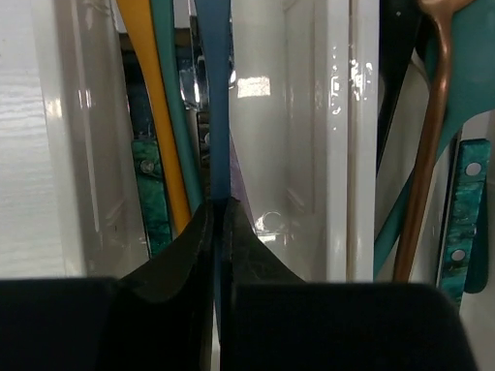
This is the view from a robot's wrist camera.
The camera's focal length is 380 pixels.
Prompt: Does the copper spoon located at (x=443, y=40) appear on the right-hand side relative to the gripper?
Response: Yes.

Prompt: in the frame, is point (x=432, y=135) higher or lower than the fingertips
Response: Higher.

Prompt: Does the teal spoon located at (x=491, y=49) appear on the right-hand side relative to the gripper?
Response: Yes.

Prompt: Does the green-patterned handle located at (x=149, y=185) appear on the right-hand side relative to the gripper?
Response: No.

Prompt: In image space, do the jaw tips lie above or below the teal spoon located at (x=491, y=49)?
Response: Below.

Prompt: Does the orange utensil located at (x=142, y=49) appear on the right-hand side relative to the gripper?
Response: No.

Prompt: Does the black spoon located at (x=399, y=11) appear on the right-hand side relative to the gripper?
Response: Yes.

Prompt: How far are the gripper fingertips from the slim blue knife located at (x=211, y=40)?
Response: Around 2.5 in.

